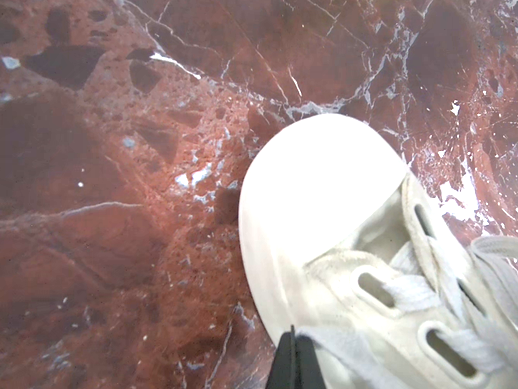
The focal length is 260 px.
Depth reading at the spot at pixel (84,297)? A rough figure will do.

Looks like 12cm.

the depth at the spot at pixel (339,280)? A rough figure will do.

Roughly 10cm.

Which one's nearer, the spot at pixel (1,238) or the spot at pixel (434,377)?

Pretty sure it's the spot at pixel (434,377).

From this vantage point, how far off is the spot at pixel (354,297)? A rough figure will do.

It's 9cm away.

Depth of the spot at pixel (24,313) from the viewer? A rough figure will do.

It's about 12cm away.

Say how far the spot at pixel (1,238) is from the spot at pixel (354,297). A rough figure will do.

Around 14cm.

